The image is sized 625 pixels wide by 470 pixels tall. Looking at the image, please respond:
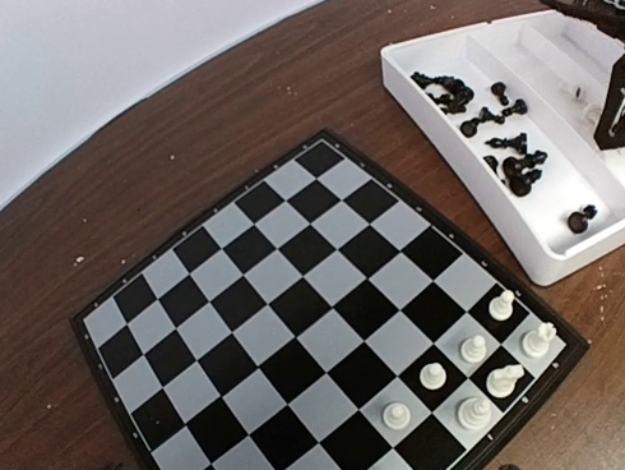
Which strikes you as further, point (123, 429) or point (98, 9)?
point (98, 9)

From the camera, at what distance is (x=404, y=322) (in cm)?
27.0

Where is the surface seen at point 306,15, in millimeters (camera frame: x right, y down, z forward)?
(-7, -302, 543)

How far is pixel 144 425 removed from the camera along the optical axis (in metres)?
0.26

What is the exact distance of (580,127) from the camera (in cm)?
35.5

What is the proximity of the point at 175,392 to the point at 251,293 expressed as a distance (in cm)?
8.9

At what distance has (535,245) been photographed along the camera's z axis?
0.859 feet

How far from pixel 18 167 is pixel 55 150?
0.06m

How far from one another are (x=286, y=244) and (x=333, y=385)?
0.11 meters

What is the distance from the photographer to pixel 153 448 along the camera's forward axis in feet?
0.81

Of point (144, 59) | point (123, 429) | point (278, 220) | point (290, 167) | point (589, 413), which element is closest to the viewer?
point (589, 413)

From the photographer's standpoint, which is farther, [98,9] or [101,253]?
[98,9]

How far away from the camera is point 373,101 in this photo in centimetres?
41.6

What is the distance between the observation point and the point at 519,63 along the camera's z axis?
417 millimetres

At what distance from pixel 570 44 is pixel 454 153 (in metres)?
0.28

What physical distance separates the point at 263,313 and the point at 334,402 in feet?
0.26

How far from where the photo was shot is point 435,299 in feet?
0.90

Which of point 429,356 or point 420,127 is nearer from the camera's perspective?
point 429,356

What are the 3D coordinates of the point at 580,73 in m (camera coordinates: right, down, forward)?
(0.272, -0.170, 0.361)

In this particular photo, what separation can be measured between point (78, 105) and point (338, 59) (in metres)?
0.32

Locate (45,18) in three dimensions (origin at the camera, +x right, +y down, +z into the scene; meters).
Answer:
(-0.297, -0.250, 0.380)

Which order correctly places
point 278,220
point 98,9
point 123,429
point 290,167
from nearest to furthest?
point 123,429 → point 278,220 → point 290,167 → point 98,9

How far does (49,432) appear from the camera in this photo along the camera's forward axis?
11.01 inches
